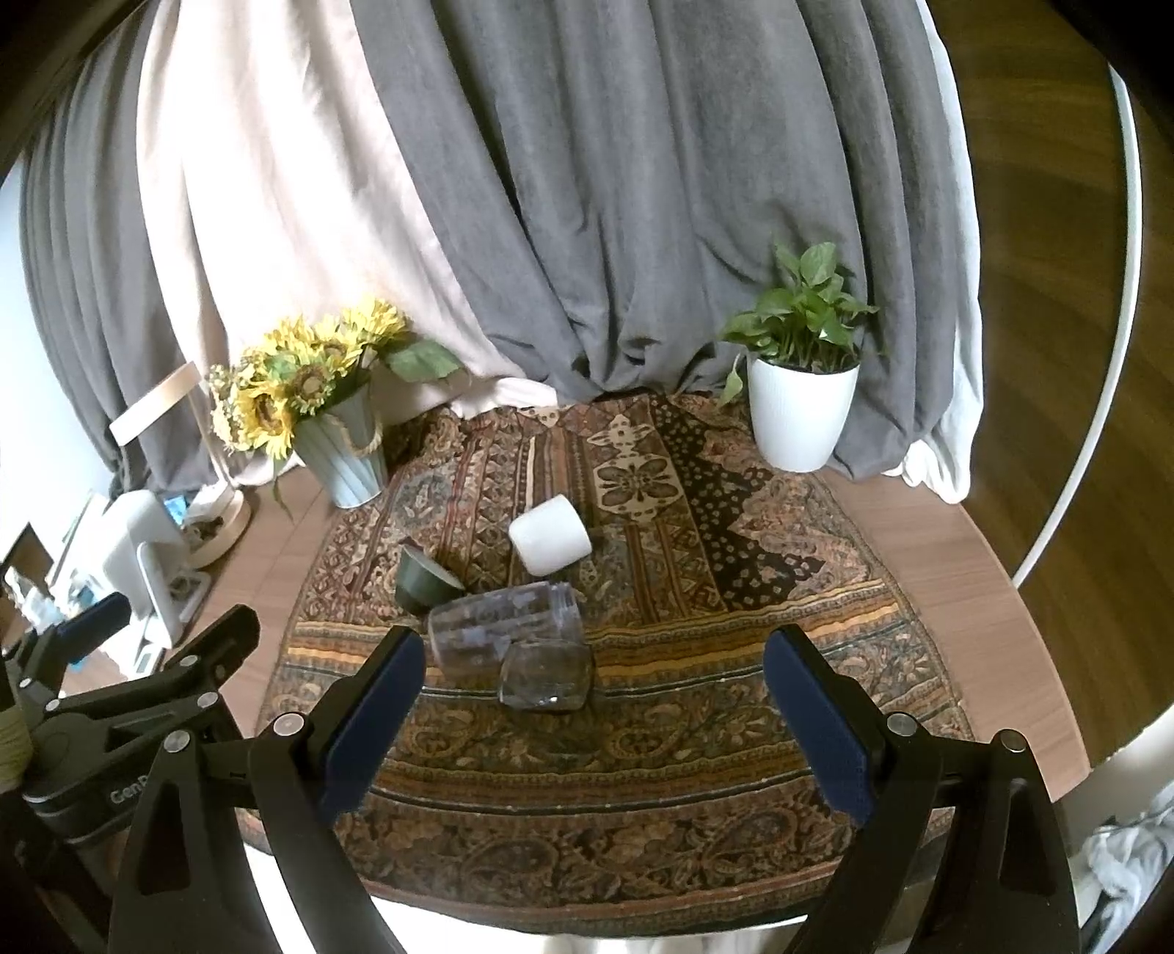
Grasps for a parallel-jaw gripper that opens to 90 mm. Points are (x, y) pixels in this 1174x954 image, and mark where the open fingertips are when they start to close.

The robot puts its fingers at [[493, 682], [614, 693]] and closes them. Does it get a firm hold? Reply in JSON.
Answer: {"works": true}

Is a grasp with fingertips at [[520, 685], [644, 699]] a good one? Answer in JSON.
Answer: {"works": false, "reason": "finger_hits_object"}

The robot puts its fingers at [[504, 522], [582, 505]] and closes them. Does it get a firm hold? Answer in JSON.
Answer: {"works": false, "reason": "slips"}

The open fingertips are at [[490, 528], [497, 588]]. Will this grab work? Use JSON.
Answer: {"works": false, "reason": "misses"}

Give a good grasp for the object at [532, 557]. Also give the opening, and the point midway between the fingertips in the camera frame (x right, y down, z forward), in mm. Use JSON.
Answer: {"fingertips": [[507, 559], [588, 524]], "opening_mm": 88, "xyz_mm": [-44, 38, 441]}

